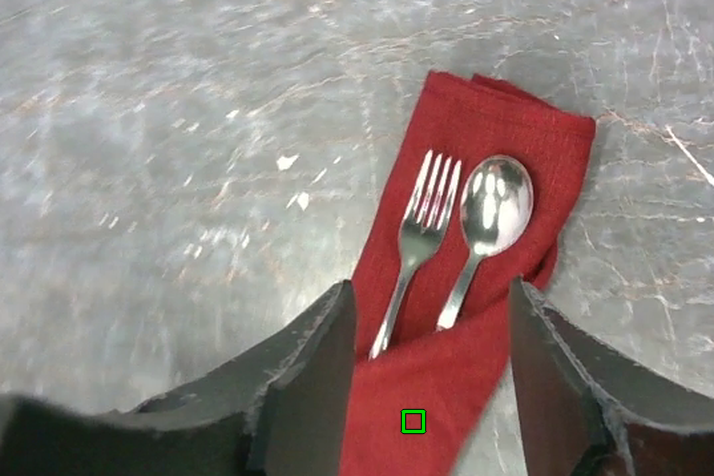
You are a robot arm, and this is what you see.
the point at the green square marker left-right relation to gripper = left
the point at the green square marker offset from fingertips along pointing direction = 2.5 centimetres
